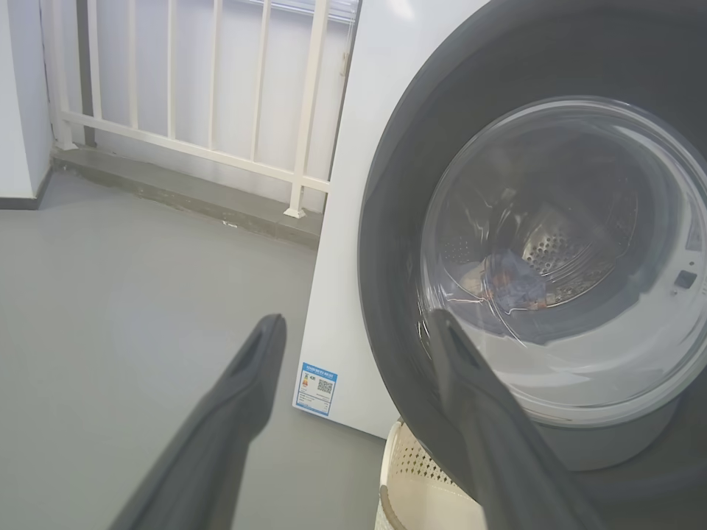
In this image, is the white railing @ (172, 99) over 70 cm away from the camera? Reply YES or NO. YES
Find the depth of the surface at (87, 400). 63.9 cm
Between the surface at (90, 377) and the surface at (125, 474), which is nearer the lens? The surface at (125, 474)
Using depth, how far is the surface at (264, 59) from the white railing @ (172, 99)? 39.0 cm
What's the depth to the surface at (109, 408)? 63.6 cm
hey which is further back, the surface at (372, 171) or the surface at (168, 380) The surface at (168, 380)
